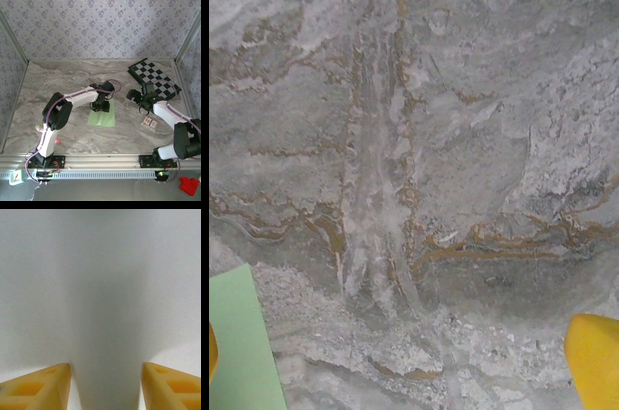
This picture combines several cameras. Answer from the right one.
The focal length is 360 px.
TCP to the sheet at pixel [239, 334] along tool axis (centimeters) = 9.6
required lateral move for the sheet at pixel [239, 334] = left
